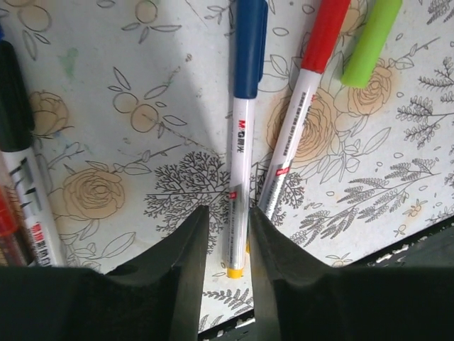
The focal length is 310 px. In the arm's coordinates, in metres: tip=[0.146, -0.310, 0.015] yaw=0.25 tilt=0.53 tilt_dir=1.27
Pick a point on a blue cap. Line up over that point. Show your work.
Blue cap: at (247, 71)
Going straight down, the gripper lands at: (221, 201)
Offset right in the picture ≈ 0.011 m
Offset up in the picture ≈ 0.065 m
Picture right, in the arm's axes = (cos(yaw), sin(yaw)) = (cos(0.25), sin(0.25)) = (0.969, 0.247)
Picture up, in the arm's axes = (-sin(yaw), cos(yaw)) = (-0.247, 0.969)
Move = offset right · picture right + offset up · picture up = 0.011 · (0.969, 0.247) + 0.065 · (-0.247, 0.969) = (-0.005, 0.066) m
Target = tip + move = (0.146, -0.310) + (-0.005, 0.066) = (0.141, -0.244) m
Length of the move = √((-0.005)² + 0.066²) = 0.066 m
Already lined up (within 0.02 m)? 0.066 ≥ 0.02, so no
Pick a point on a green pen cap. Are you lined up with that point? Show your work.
Green pen cap: at (379, 25)
Going straight down, the gripper lands at: (221, 201)
Offset right in the picture ≈ 0.073 m
Offset up in the picture ≈ 0.084 m
Picture right, in the arm's axes = (cos(yaw), sin(yaw)) = (cos(0.25), sin(0.25)) = (0.969, 0.247)
Picture up, in the arm's axes = (-sin(yaw), cos(yaw)) = (-0.247, 0.969)
Move = offset right · picture right + offset up · picture up = 0.073 · (0.969, 0.247) + 0.084 · (-0.247, 0.969) = (0.050, 0.099) m
Target = tip + move = (0.146, -0.310) + (0.050, 0.099) = (0.196, -0.211) m
Length of the move = √(0.050² + 0.099²) = 0.111 m
Lined up (within 0.02 m)? 0.111 ≥ 0.02, so no
